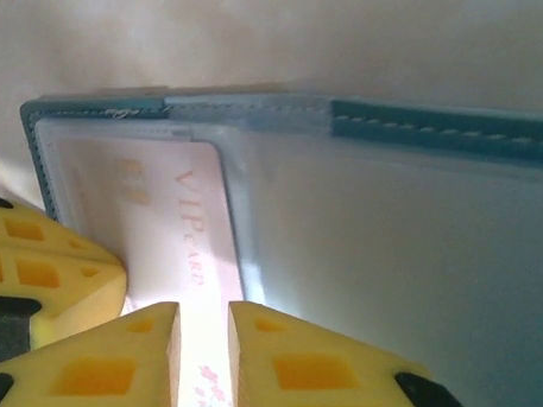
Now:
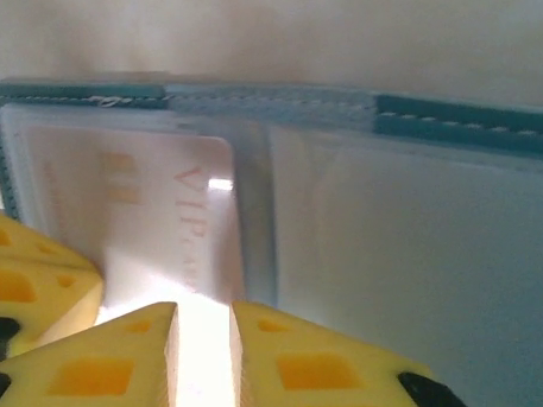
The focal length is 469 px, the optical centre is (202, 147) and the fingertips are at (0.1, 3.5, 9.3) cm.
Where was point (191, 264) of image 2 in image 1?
[195, 257]
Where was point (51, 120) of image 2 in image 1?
[75, 131]
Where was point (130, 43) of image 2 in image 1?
[134, 61]
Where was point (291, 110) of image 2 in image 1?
[267, 117]
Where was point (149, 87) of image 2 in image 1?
[152, 100]
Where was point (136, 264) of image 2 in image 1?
[150, 257]
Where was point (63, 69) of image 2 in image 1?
[84, 86]
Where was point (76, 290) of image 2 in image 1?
[98, 279]
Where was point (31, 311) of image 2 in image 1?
[53, 295]
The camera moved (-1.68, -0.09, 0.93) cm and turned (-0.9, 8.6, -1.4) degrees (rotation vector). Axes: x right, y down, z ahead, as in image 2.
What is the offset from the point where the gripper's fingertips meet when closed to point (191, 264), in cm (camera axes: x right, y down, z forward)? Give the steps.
In image 1: (195, 257)
Lens distortion: small
Without the rotation = (195, 257) rotated by (0.9, -8.6, 1.4) degrees = (121, 250)
Disparity in x = 121 - 191 = -70 px
Pixels from centre = 121 - 202 = -81 px
Depth = (focal length * move right - pixels from centre * move ahead) / disparity = (469 * (-1.68) - (-81) * 0.93) / (-70) = (-787.92 - (-75.33)) / (-70) = -712.59 / (-70) = 10.2 cm
Right of the camera = (x - centre x) * depth / focal length = (191 - 202) * 10.2 / 469 = -0.2 cm
Down from the camera = (y - centre y) * depth / focal length = (264 - 147) * 10.2 / 469 = 2.5 cm
Offset = (right, down, depth) - fingertips = (-0.2, 2.5, 10.2) - (0.1, 3.5, 9.3) = (-0.3, -1.0, 0.9) cm
Would closing now pinch that exact spot? maybe
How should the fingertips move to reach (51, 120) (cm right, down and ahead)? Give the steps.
In image 1: (75, 131)
Lens distortion: small
Without the rotation = (75, 131) rotated by (0.9, -8.6, 1.4) degrees = (-4, 118)
Disparity in x = -4 - 51 = -55 px
Pixels from centre = -4 - 202 = -206 px
Depth = (focal length * move right - pixels from centre * move ahead) / disparity = (469 * (-1.68) - (-206) * 0.93) / (-55) = (-787.92 - (-191.58)) / (-55) = -596.34 / (-55) = 10.8 cm
Right of the camera = (x - centre x) * depth / focal length = (51 - 202) * 10.8 / 469 = -3.5 cm
Down from the camera = (y - centre y) * depth / focal length = (120 - 147) * 10.8 / 469 = -0.6 cm
Offset = (right, down, depth) - fingertips = (-3.5, -0.6, 10.8) - (0.1, 3.5, 9.3) = (-3.6, -4.1, 1.5) cm
Would closing now pinch that exact spot? no
